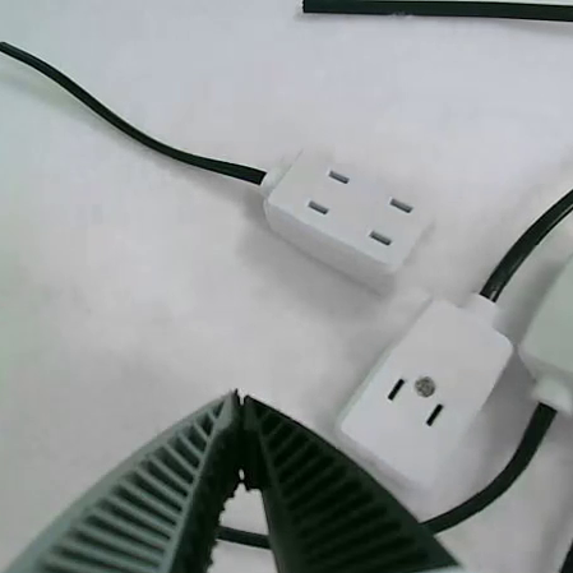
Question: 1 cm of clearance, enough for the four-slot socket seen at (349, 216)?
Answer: No

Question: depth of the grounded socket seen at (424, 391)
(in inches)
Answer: 5.5 in

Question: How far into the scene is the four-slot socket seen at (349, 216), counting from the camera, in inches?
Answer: 6.1 in

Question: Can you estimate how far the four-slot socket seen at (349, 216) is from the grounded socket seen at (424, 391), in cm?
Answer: 4.9 cm

